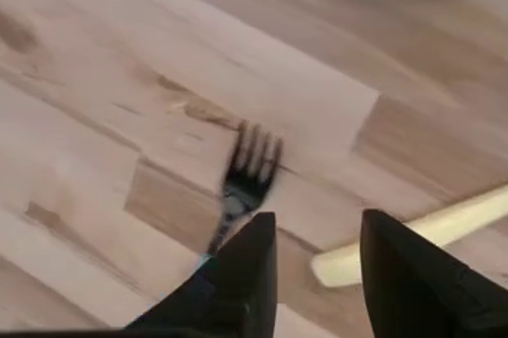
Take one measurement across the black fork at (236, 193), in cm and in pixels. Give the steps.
Real span ≈ 2.4 cm
Edge pixels: (221, 189), (263, 201)
Span in pixels = √((263 - 221)² + (201 - 189)²) = 44 px
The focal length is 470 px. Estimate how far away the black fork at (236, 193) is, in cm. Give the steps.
Distance from the camera = focal length · real span / span in pixels = 470 · 2.4 / 44 = 25.6 cm
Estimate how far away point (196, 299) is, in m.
0.065
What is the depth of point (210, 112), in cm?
24.6
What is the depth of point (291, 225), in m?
0.250
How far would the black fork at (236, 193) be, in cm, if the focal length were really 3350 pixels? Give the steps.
Distance from the camera = focal length · real span / span in pixels = 3350 · 2.4 / 44 = 182.7 cm
